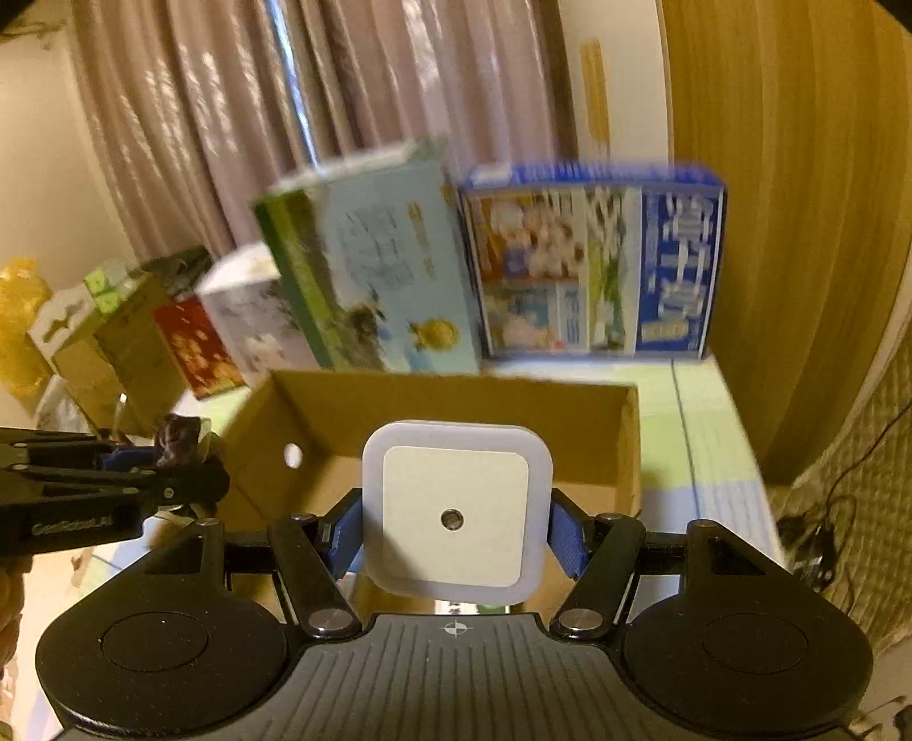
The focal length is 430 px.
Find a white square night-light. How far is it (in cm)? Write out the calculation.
Position in the image: (457, 500)
Endpoints: (363, 505), (547, 518)
Apparent span = sqrt((547 - 363)^2 + (518 - 505)^2) = 184 px
Actual span ≈ 5.6 cm
Distance = focal length * actual span / apparent span = 430 * 5.6 / 184 = 13.1 cm
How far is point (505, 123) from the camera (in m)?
1.092
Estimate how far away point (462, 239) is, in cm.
43.4
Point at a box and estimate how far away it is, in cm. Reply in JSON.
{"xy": [603, 258], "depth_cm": 41.3}
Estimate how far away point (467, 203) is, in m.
0.405
